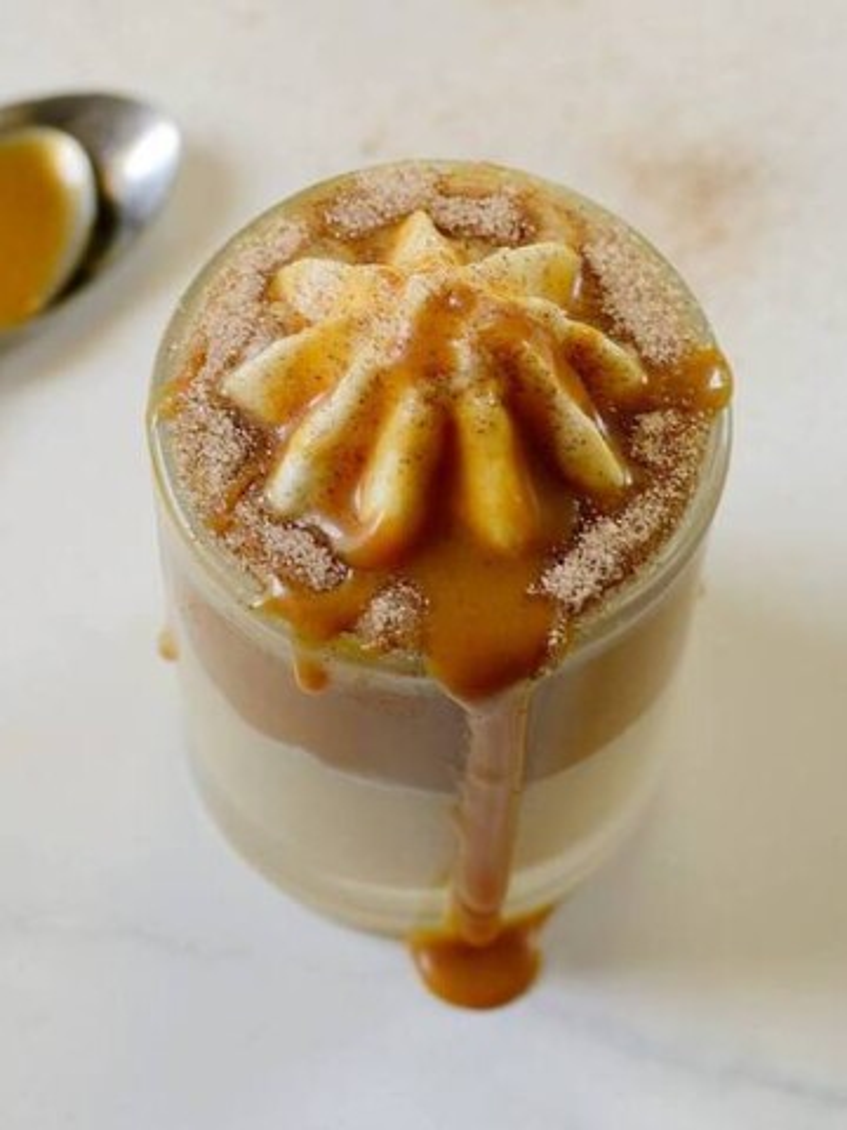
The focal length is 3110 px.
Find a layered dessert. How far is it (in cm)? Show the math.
Pixel: (434, 544)
Edges: (427, 975), (448, 170)
Apparent size = √((448 − 427)² + (975 − 170)²) = 805 px
Physical size ≈ 11.0 cm
Depth = focal length × physical size / apparent size = 3110 × 11.0 / 805 = 42.5 cm
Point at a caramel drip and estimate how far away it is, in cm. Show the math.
Pixel: (490, 815)
Edges: (471, 945), (504, 693)
Apparent size = √((504 − 471)² + (945 − 693)²) = 254 px
Physical size ≈ 3.6 cm
Depth = focal length × physical size / apparent size = 3110 × 3.6 / 254 = 44.1 cm
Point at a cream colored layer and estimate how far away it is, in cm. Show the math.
Pixel: (401, 822)
Edges: (203, 794), (622, 836)
Apparent size = √((622 − 203)² + (836 − 794)²) = 421 px
Physical size ≈ 6.2 cm
Depth = focal length × physical size / apparent size = 3110 × 6.2 / 421 = 45.8 cm
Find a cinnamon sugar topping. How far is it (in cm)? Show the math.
Pixel: (429, 431)
Edges: (175, 384), (707, 441)
Apparent size = √((707 − 175)² + (441 − 384)²) = 535 px
Physical size ≈ 7.2 cm
Depth = focal length × physical size / apparent size = 3110 × 7.2 / 535 = 41.9 cm
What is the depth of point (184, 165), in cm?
56.1
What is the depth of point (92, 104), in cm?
55.8
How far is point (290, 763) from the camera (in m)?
0.443
